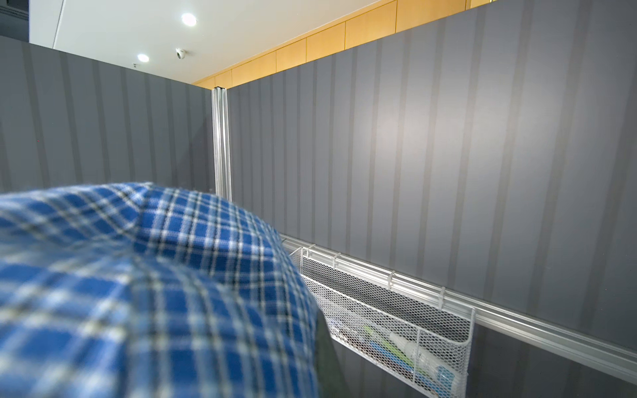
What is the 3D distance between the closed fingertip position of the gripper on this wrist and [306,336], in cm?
2.1

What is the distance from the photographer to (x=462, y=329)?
40.2 cm

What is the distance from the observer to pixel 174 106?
728mm

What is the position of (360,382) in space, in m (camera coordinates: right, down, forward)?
(0.142, 0.475, 0.598)

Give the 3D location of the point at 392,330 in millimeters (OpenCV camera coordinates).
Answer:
(175, 264, 460)

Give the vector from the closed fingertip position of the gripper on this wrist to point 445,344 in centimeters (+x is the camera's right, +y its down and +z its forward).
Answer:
(23.1, 18.5, 27.7)

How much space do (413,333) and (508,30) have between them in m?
0.502

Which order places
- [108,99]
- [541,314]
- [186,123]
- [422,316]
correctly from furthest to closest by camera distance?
[186,123] → [108,99] → [422,316] → [541,314]

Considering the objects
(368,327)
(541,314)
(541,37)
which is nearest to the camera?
(541,37)

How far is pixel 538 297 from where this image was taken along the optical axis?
35.6 cm

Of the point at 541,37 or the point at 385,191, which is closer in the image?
the point at 541,37

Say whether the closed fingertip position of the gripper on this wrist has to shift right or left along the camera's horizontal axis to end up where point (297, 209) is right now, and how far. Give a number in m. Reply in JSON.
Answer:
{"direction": "left", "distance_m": 0.030}

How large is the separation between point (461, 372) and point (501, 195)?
0.899 feet

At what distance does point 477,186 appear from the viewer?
386mm

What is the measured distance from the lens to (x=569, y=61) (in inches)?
12.06

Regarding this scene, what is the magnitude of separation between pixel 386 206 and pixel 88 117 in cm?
76.4

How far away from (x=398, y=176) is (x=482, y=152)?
0.144 m

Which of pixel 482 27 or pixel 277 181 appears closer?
pixel 482 27

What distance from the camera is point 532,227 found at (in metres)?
0.349

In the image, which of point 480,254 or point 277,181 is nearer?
point 480,254

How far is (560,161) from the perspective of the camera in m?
0.322

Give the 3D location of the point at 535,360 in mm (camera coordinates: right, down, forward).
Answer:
(375, 256, 367)

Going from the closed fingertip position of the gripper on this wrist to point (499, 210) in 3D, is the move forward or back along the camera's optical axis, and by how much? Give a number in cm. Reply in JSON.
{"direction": "forward", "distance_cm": 27.8}

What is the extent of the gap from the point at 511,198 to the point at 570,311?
0.572ft

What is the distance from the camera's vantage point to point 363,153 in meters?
0.511

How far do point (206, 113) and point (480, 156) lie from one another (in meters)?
0.823

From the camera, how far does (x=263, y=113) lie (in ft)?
2.333
